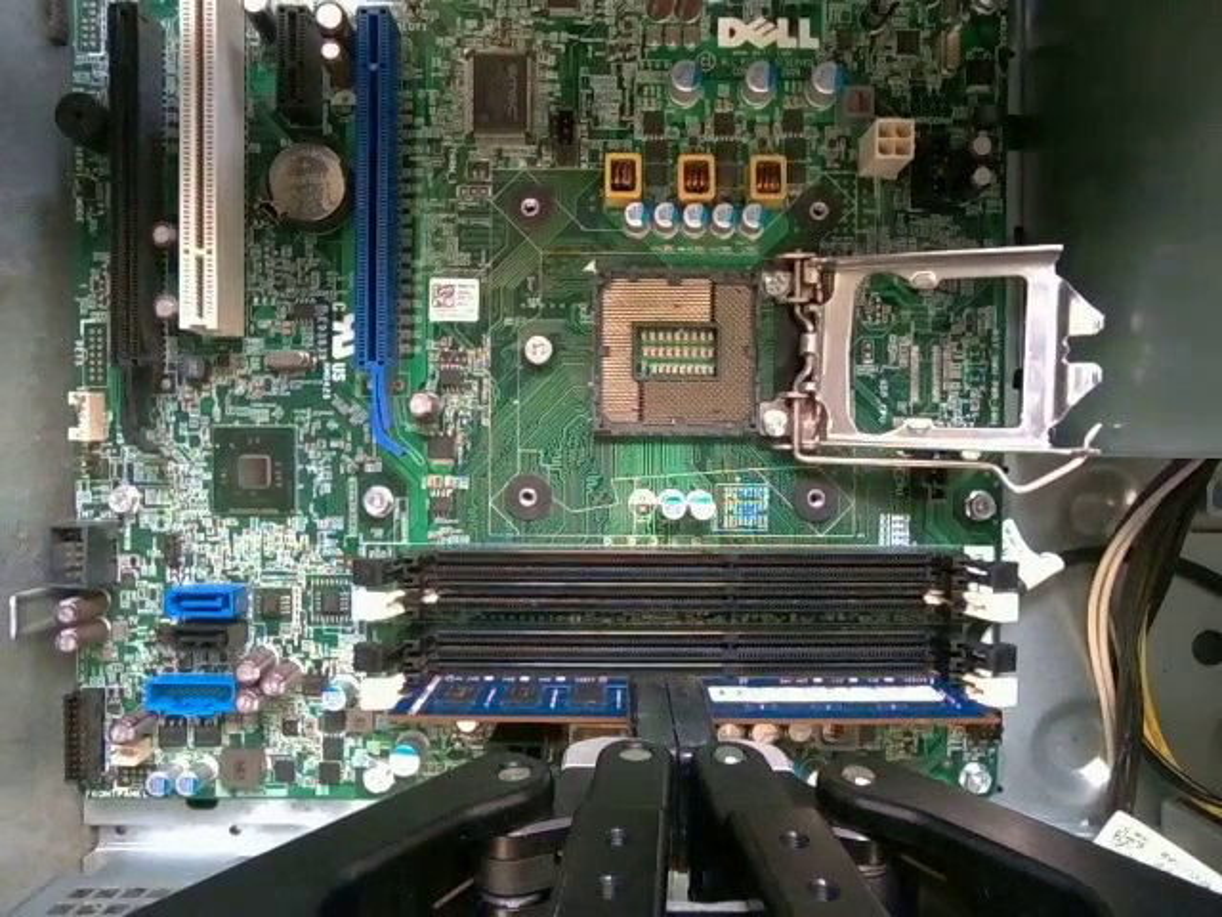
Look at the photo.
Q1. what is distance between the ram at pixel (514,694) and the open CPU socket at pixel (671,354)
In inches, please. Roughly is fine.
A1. Around 4 inches.

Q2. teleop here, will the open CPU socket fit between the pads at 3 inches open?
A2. Yes.

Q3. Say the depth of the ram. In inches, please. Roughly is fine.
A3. Around 7 inches.

